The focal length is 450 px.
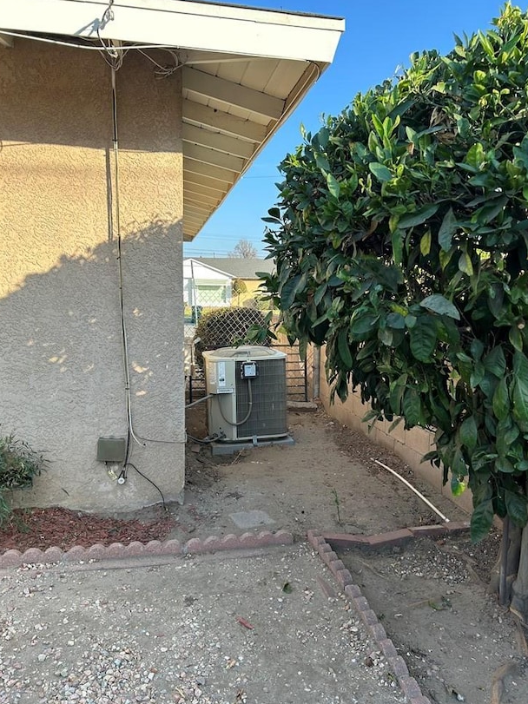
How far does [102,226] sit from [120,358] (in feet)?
3.26

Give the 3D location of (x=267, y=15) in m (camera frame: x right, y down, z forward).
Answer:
(0.02, -2.01, 2.68)

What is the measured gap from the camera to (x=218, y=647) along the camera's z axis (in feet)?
6.66

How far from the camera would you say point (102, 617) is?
2224 millimetres

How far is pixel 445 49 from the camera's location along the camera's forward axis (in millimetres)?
2048

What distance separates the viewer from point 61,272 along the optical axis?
3.28m

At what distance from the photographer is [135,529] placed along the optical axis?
10.5ft

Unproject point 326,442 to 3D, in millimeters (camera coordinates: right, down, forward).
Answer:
(787, 1145, 5644)

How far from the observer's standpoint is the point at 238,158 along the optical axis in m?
5.33

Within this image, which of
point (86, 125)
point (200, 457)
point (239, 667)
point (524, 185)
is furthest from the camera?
point (200, 457)

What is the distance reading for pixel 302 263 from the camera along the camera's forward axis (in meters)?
2.18

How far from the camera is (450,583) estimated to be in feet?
8.33

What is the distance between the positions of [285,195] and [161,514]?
8.20 ft

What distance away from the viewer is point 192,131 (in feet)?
15.4

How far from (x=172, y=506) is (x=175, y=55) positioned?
3330 millimetres

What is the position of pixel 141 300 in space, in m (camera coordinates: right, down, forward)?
(-0.92, -0.39, 3.39)

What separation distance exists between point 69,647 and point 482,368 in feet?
7.05

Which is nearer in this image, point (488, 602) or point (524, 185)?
point (524, 185)

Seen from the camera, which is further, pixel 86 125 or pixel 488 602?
pixel 86 125

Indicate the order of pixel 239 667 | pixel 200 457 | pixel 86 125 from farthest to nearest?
pixel 200 457, pixel 86 125, pixel 239 667

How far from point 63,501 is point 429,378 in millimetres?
2869

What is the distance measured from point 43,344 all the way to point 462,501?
3.38 metres

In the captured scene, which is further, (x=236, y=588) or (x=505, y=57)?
(x=236, y=588)
